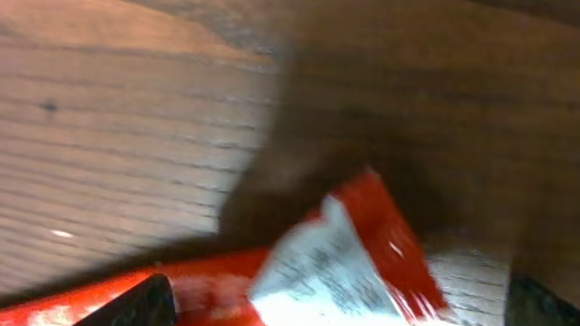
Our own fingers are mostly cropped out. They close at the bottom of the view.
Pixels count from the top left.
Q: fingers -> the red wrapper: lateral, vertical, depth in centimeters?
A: Right 0.1 cm; up 1.4 cm; back 0.2 cm
